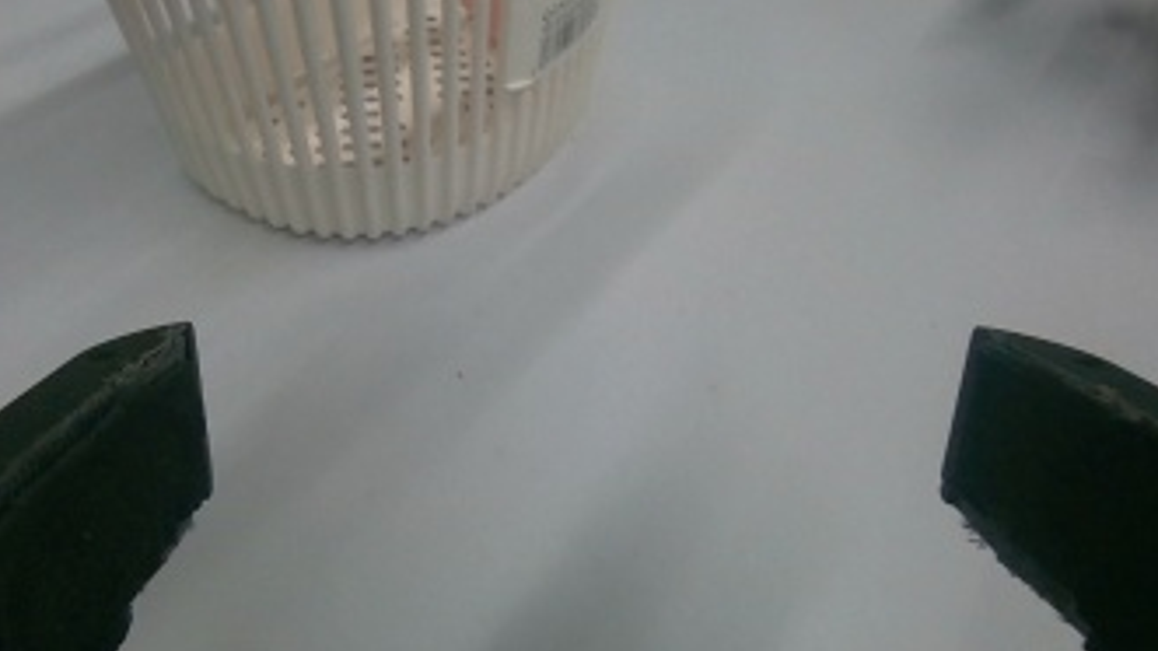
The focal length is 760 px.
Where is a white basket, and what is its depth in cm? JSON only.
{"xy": [369, 85], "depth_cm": 18.7}
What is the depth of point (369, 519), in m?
0.17
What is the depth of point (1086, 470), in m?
0.07
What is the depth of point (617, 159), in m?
0.26
